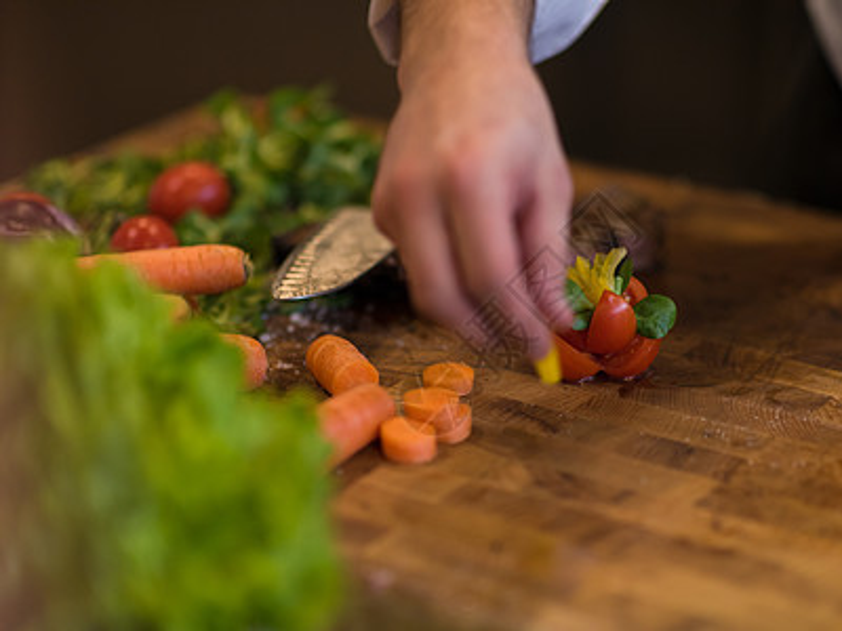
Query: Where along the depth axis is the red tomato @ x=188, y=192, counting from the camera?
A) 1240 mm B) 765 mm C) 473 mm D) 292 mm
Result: A) 1240 mm
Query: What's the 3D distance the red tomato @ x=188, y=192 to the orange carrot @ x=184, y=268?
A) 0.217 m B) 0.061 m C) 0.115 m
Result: A) 0.217 m
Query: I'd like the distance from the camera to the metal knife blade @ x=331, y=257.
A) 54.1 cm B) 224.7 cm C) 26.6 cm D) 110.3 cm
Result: D) 110.3 cm
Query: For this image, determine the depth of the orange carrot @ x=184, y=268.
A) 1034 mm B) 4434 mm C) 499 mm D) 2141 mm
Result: A) 1034 mm
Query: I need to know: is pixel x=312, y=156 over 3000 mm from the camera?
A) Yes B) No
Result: B) No
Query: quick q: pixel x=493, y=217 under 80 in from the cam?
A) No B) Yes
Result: B) Yes
